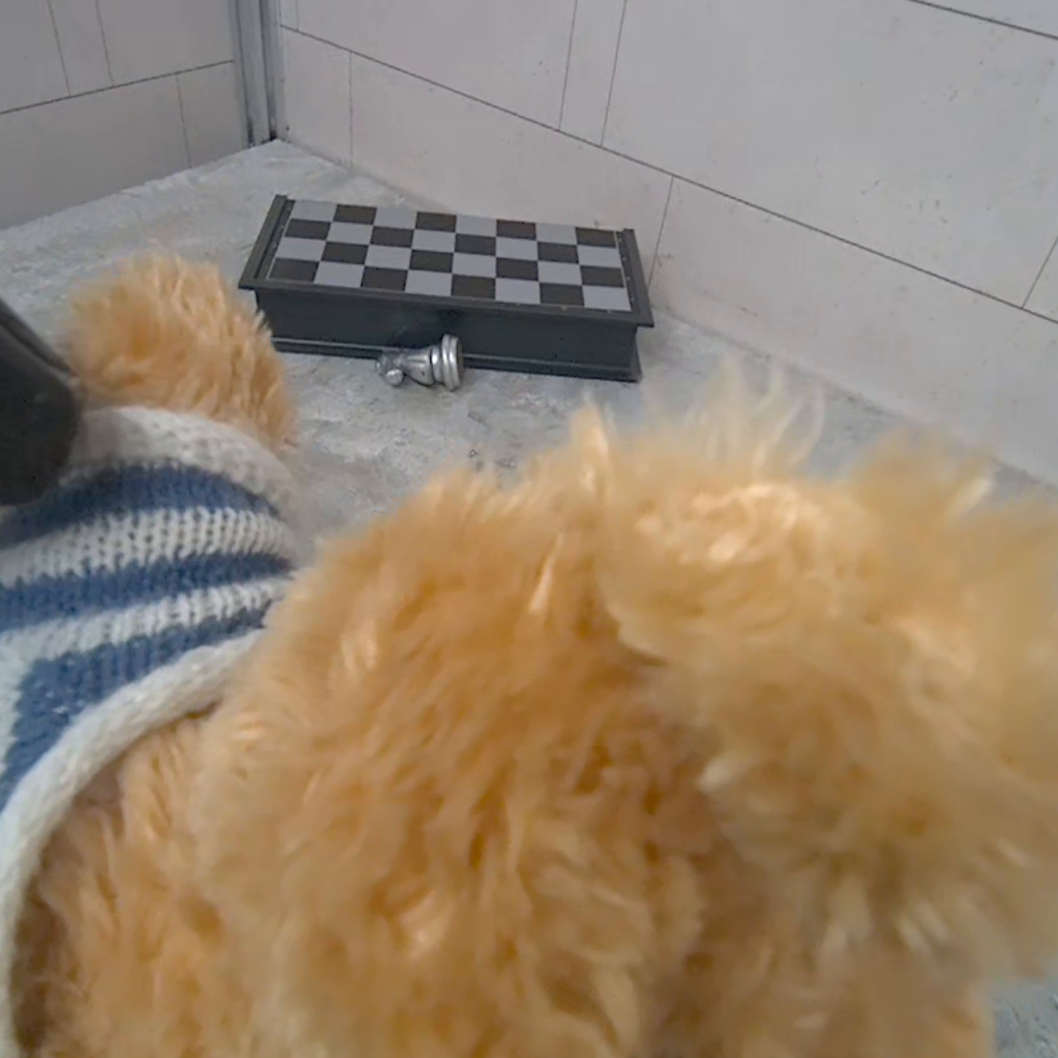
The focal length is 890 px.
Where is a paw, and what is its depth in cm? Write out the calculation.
Pixel: (178, 337)
Edges: (70, 314), (281, 363)
Size in pixels = √((281 − 70)² + (363 − 314)²) = 217 px
True size ≈ 3.3 cm
Distance = focal length × true size ÷ size in pixels = 890 × 3.3 ÷ 217 = 13.5 cm
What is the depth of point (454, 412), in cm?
52.5
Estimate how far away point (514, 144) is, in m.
0.682
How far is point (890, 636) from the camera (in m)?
0.064
